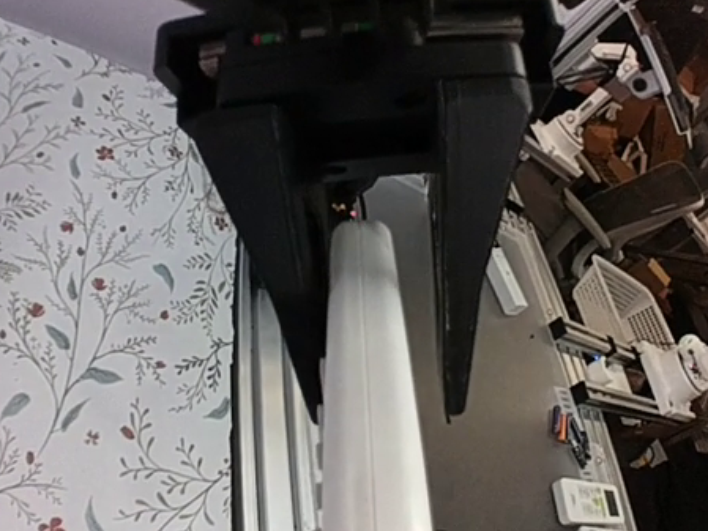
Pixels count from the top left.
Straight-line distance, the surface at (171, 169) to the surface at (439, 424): 36.3 centimeters.
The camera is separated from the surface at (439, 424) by 51.4 centimeters.
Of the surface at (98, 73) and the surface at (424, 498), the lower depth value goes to the surface at (424, 498).
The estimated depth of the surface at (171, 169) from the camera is 49.7 centimeters.
